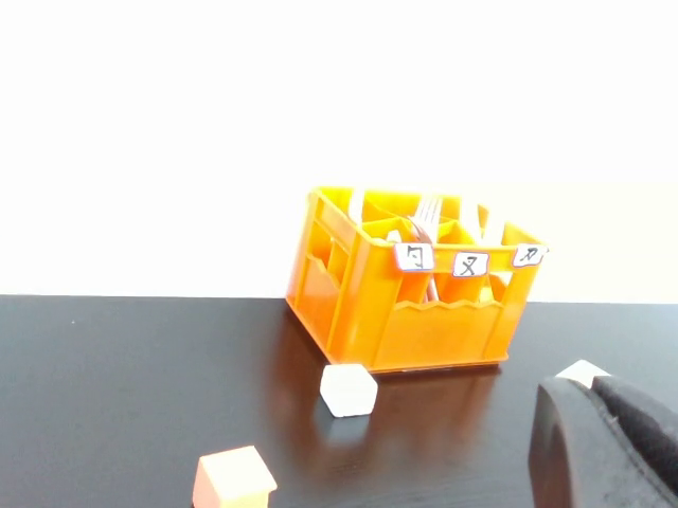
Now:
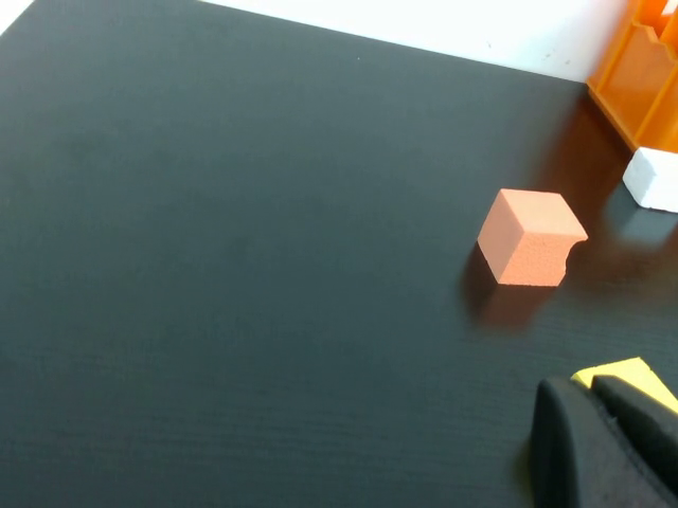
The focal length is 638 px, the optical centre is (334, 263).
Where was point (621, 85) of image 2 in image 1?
[310, 303]
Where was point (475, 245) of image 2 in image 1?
[192, 504]
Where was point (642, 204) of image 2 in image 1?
[337, 415]
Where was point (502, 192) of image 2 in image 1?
[202, 461]
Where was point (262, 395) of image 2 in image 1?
out of view
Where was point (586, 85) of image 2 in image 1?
[286, 301]
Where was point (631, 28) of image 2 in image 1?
[307, 260]
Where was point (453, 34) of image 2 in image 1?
[163, 281]
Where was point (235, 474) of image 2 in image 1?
out of view
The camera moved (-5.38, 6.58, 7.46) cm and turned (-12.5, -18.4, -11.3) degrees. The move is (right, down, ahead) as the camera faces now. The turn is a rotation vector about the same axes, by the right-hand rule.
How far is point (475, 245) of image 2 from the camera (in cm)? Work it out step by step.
Match in image 1: (192, 504)
Lens distortion: small
Corrected for the turn = (192, 504) rotated by (12.5, 18.4, 11.3) degrees = (373, 340)
Shift in x = 373 − 475 = -102 px
Pixels from centre = 373 − 334 = 39 px
Depth = (focal length × move right − pixels from centre × move ahead) ÷ shift = (638 × (-5.38) − 39 × 7.46) ÷ (-102) = (-3432.44 − 290.94) ÷ (-102) = -3723.38 ÷ (-102) = 36.5 cm
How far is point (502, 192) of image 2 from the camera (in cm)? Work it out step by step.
Match in image 1: (202, 461)
Lens distortion: small
Corrected for the turn = (202, 461) rotated by (12.5, 18.4, 11.3) degrees = (389, 305)
Shift in x = 389 − 502 = -113 px
Pixels from centre = 389 − 334 = 55 px
Depth = (focal length × move right − pixels from centre × move ahead) ÷ shift = (638 × (-5.38) − 55 × 7.46) ÷ (-113) = (-3432.44 − 410.3) ÷ (-113) = -3842.74 ÷ (-113) = 34.0 cm
